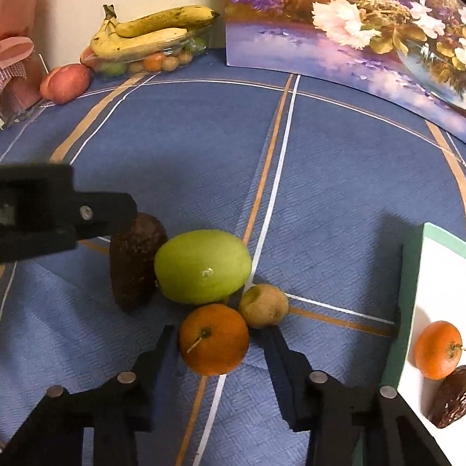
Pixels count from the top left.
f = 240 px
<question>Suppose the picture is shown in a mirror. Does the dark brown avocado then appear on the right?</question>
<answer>yes</answer>
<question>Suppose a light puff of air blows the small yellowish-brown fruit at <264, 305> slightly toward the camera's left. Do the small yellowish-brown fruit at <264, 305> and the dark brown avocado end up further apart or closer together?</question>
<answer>closer together</answer>
